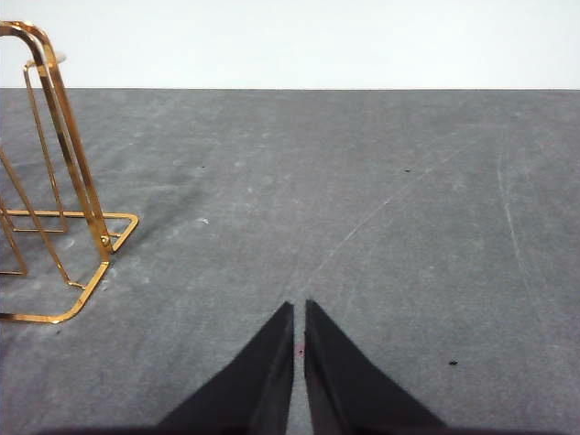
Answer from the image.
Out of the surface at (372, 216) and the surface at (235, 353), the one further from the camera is the surface at (372, 216).
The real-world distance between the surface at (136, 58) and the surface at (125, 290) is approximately 51 cm.
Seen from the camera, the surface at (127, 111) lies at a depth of 62 cm.
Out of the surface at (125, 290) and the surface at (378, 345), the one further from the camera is the surface at (125, 290).
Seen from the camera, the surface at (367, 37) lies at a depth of 64 cm.
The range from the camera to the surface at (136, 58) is 69 cm.
